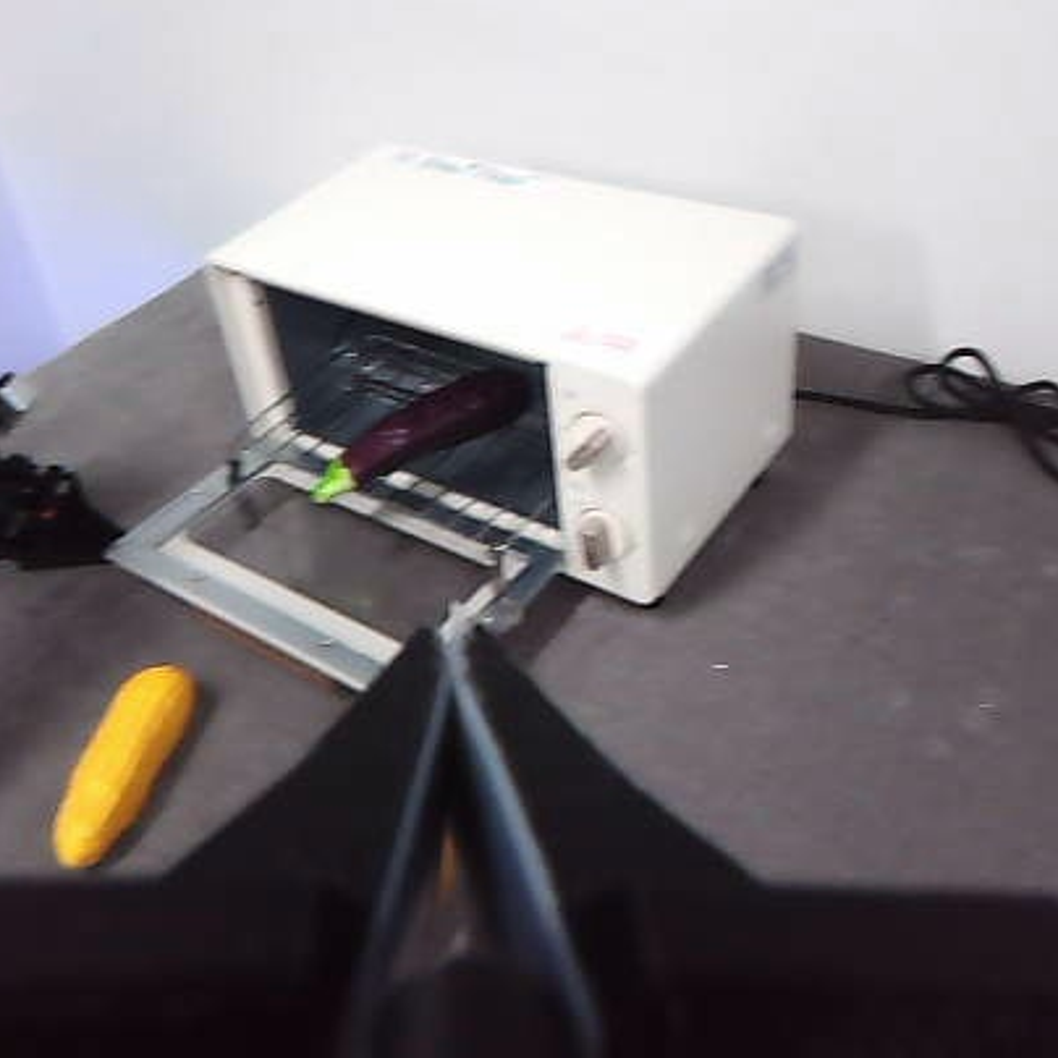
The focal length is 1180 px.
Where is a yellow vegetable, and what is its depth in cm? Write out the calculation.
Position in the image: (127, 763)
Edges: (84, 744), (159, 788)
Size in the image = sqrt((159 - 84)**2 + (788 - 744)**2) = 87 px
True size ~ 5.1 cm
Depth = focal length * true size / size in the image = 1180 * 5.1 / 87 = 69.2 cm
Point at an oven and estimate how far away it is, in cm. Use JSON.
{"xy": [645, 339], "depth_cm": 67.6}
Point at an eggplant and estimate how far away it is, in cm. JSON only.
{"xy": [436, 422], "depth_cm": 79.6}
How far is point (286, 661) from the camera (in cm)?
78.9
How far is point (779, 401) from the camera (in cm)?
83.0
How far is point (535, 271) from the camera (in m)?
0.757
